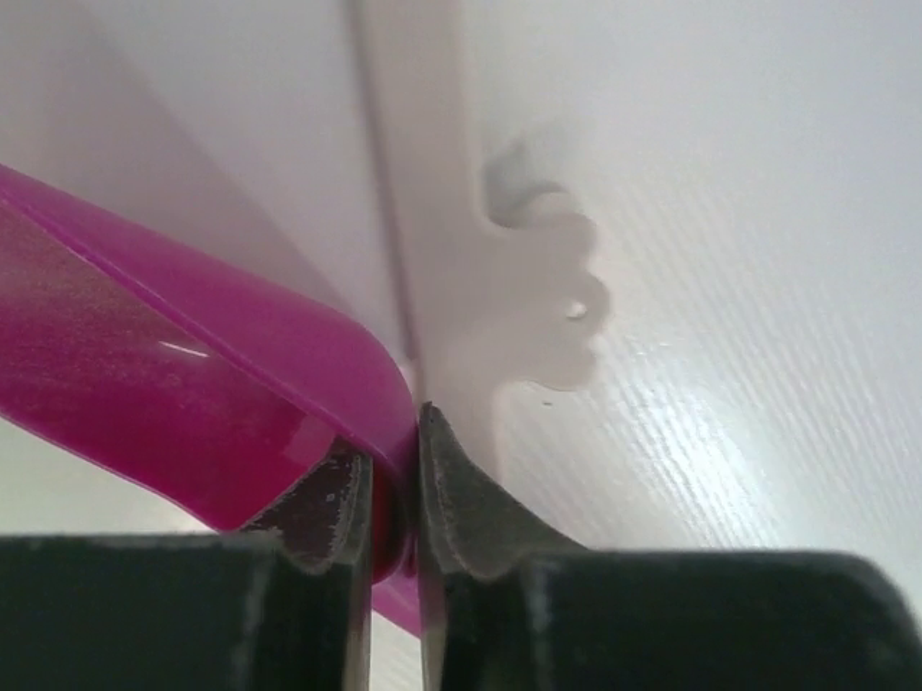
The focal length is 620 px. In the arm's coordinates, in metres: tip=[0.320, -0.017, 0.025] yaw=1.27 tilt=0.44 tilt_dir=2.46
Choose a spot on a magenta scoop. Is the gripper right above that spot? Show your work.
Magenta scoop: at (190, 375)
Where the gripper would land: (399, 416)
Gap right in the picture ≈ -0.045 m
Gap up in the picture ≈ 0.017 m
Picture right, in the arm's axes = (cos(yaw), sin(yaw)) = (cos(1.27), sin(1.27)) = (0.296, 0.955)
Picture up, in the arm's axes = (-sin(yaw), cos(yaw)) = (-0.955, 0.296)
Move = gap right · picture right + gap up · picture up = -0.045 · (0.296, 0.955) + 0.017 · (-0.955, 0.296) = (-0.030, -0.038) m
Goal = tip + move = (0.320, -0.017) + (-0.030, -0.038) = (0.290, -0.055) m
Distance to move = √((-0.030)² + (-0.038)²) = 0.048 m
Lined up (within 0.02 m)? 0.048 ≥ 0.02, so no
